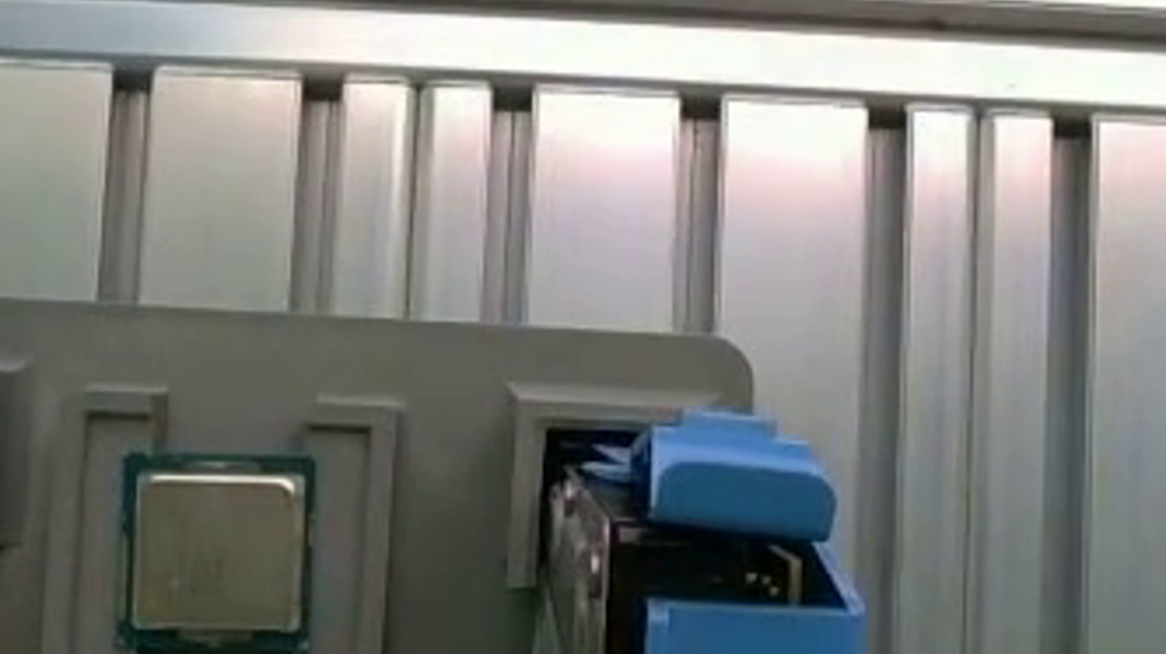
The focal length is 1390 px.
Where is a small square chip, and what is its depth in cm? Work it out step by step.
Position in the image: (211, 522)
Edges: (215, 456), (215, 648)
Size in pixels = 648 − 456 = 192 px
Actual size ≈ 3.6 cm
Distance = focal length × actual size / size in pixels = 1390 × 3.6 / 192 = 26.1 cm
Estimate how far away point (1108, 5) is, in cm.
29.0
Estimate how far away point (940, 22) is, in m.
0.295
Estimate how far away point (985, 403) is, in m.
0.287
